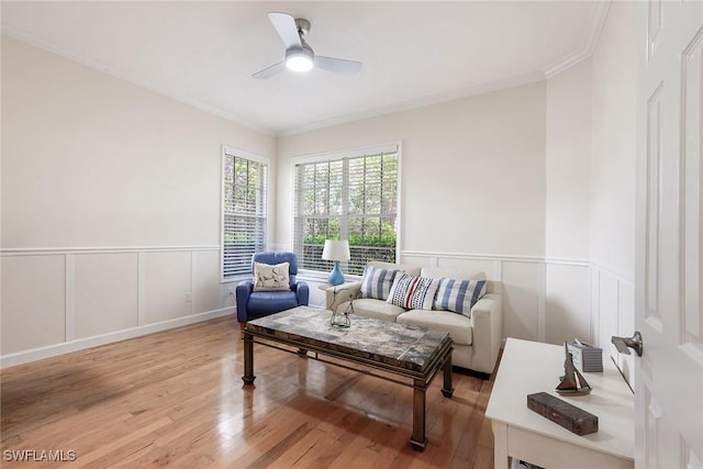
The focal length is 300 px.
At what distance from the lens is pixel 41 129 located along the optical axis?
9.01ft

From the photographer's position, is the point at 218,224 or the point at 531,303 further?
the point at 218,224

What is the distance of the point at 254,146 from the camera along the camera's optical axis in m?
4.74

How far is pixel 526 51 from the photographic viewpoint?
2723 millimetres

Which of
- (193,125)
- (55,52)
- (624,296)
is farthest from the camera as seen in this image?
(193,125)

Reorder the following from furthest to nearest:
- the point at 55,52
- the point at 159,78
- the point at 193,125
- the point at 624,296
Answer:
the point at 193,125, the point at 159,78, the point at 55,52, the point at 624,296

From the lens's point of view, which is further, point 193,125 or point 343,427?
point 193,125

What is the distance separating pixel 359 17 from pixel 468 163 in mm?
1930

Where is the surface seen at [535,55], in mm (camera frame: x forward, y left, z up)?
(2785, -1700, 1655)

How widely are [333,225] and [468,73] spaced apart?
2587 mm

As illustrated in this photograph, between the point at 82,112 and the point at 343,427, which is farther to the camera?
the point at 82,112

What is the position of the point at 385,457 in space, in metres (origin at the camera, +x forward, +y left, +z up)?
(1.66, -0.18, -1.23)

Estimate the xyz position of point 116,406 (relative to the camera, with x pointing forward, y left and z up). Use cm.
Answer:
(210, 163, -120)

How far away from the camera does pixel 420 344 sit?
2.03 meters

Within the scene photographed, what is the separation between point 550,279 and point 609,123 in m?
1.54

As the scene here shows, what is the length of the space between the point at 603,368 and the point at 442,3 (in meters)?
2.54

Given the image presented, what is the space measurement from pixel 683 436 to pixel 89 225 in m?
4.17

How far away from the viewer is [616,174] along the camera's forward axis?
1.91 meters

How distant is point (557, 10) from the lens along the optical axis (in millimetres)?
2219

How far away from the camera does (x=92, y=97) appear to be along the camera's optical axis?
306 centimetres

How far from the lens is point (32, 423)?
191 cm

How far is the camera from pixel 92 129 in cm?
306

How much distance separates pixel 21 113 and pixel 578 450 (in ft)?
14.5
